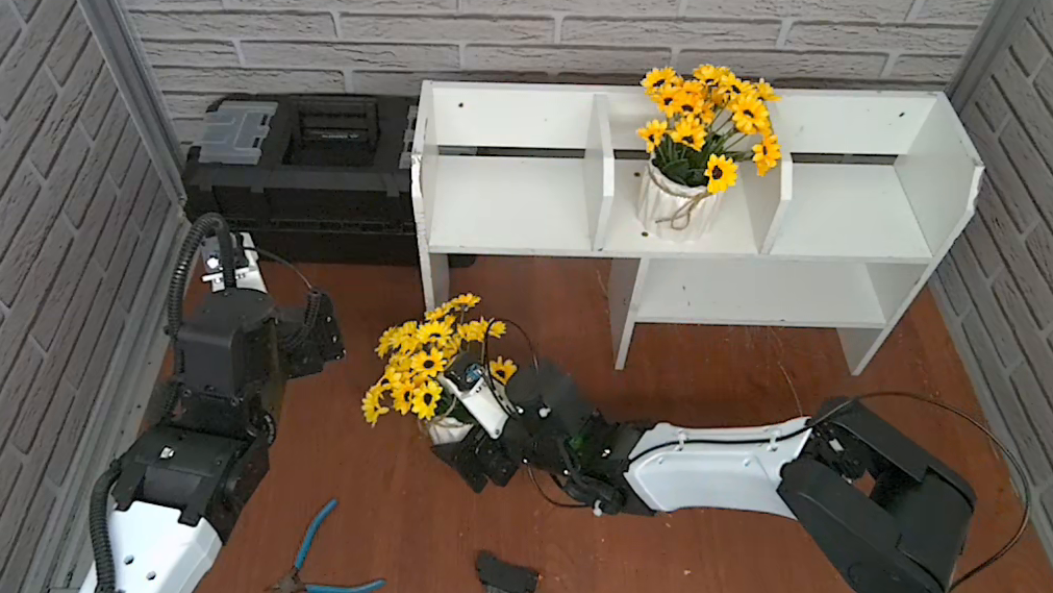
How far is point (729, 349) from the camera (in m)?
1.049
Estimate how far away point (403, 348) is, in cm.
80.3
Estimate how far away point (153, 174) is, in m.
1.194
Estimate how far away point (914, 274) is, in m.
0.855
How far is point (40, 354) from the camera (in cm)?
90.0
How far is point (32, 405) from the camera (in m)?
0.883
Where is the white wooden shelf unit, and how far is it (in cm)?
(865, 189), 90.2 cm
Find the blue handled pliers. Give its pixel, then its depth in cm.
(294, 586), 84.0 cm
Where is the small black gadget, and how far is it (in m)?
(502, 585), 0.835 m
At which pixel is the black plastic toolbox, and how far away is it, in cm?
(287, 178), 101.6 cm
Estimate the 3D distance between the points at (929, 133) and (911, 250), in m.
0.138
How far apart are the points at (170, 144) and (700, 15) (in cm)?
81.8
